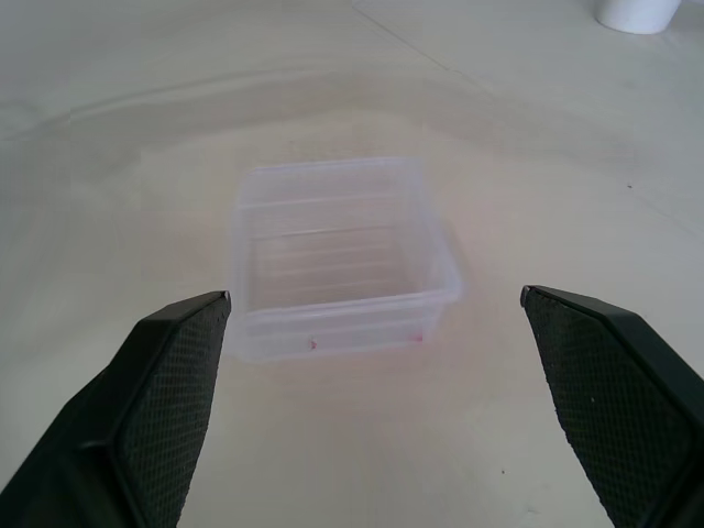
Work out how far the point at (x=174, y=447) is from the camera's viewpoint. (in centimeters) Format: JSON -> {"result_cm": 6.9}
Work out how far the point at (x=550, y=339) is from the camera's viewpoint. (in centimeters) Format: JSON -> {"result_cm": 9.0}
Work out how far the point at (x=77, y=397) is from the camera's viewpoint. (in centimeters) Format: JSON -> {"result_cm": 5.9}
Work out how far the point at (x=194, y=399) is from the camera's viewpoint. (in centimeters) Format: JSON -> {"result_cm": 7.8}
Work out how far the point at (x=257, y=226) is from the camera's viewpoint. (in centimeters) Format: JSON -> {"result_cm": 26.1}
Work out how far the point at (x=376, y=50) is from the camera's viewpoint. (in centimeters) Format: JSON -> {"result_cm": 43.6}
